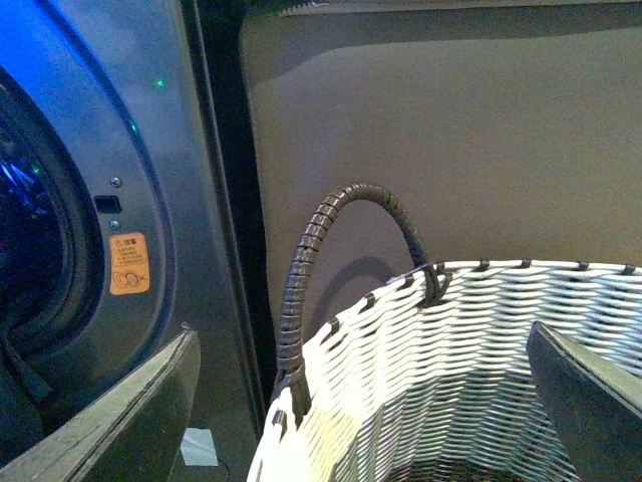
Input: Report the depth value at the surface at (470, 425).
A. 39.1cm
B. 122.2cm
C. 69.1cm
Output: A. 39.1cm
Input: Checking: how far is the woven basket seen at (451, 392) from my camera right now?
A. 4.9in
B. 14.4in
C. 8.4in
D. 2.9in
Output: B. 14.4in
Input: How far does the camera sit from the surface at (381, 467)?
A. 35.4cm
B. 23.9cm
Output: A. 35.4cm
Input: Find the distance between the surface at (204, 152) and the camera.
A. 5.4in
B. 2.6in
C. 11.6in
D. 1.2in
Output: C. 11.6in
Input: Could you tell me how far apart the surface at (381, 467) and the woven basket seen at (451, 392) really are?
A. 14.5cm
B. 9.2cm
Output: B. 9.2cm
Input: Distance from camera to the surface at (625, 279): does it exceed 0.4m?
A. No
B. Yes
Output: A. No
